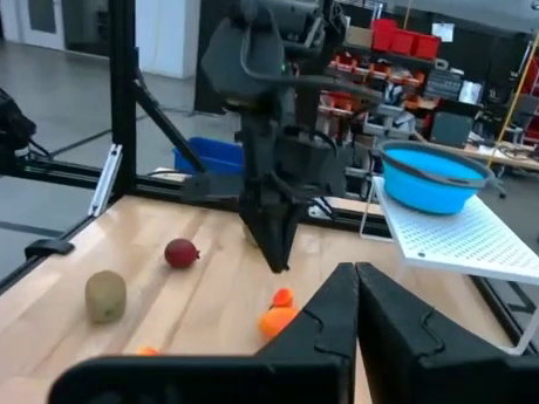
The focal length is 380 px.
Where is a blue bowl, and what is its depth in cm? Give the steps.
Location: (435, 179)
Endpoints: (383, 163), (474, 194)
Size in the image = sqrt((474 - 383)^2 + (194 - 163)^2) = 96 px
Actual size: about 15.0 cm
Distance = focal length * actual size / size in the image = 380 * 15.0 / 96 = 59.4 cm
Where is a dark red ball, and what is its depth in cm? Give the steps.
Location: (182, 253)
Endpoints: (169, 242), (191, 265)
Size in the image = sqrt((191 - 169)^2 + (265 - 242)^2) = 32 px
Actual size: about 4.9 cm
Distance = focal length * actual size / size in the image = 380 * 4.9 / 32 = 58.2 cm
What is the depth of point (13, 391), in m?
0.371
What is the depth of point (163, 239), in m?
0.667
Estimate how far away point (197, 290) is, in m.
0.559
